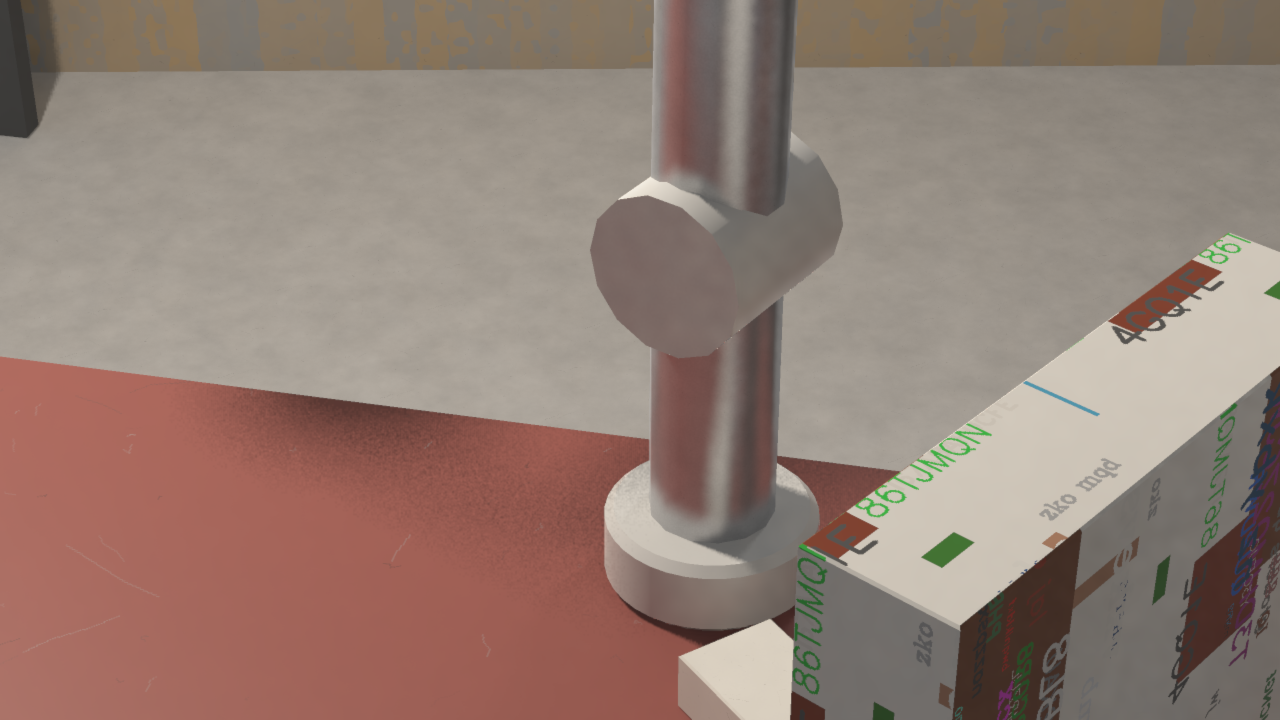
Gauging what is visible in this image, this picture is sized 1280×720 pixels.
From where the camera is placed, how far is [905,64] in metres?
3.60

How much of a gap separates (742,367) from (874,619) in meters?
0.40

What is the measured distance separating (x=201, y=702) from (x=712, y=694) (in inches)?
8.32

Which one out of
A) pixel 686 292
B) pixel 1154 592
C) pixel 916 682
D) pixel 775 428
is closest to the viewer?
pixel 916 682

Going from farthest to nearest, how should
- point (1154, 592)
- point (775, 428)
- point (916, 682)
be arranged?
1. point (775, 428)
2. point (1154, 592)
3. point (916, 682)

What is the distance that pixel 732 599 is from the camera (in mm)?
1065

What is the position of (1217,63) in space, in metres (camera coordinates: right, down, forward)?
(0.821, -0.422, 3.603)

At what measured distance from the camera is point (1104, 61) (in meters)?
3.60

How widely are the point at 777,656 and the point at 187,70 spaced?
2.71 meters

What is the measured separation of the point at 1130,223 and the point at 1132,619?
2.60 meters

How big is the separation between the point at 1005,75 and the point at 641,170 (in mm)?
583

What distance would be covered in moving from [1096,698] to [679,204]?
33.6cm

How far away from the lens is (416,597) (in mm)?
1096

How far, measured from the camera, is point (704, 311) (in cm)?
98.9

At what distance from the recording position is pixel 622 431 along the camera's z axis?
284.4 centimetres

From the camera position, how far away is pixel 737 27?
939 mm

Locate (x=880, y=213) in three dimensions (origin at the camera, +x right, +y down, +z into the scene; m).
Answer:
(0.309, -0.188, 3.252)

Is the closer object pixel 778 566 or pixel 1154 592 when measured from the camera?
pixel 1154 592

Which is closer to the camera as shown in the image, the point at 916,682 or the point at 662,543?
the point at 916,682

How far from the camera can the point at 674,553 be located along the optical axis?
1.07 meters

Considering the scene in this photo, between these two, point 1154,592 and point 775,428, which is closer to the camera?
point 1154,592

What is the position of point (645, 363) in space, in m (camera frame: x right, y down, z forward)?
(0.006, 0.004, 2.960)

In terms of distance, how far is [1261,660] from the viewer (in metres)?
0.79
